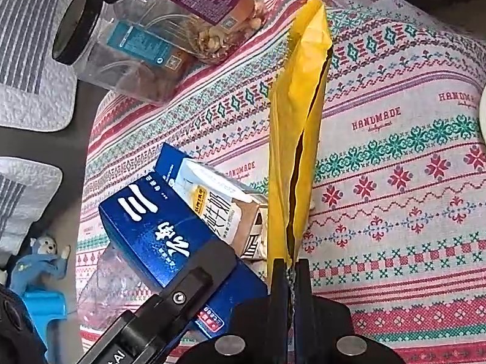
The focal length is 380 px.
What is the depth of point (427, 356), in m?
0.221
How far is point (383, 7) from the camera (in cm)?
37.8
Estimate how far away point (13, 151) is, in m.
0.784
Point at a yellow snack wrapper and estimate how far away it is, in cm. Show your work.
Pixel: (296, 121)
Endpoints: (269, 136), (318, 143)
Size in the image = sqrt((318 - 269)**2 + (143 - 136)**2) = 49 px
True size ~ 1.8 cm
Distance from the camera = focal length * true size / size in the image = 380 * 1.8 / 49 = 14.0 cm
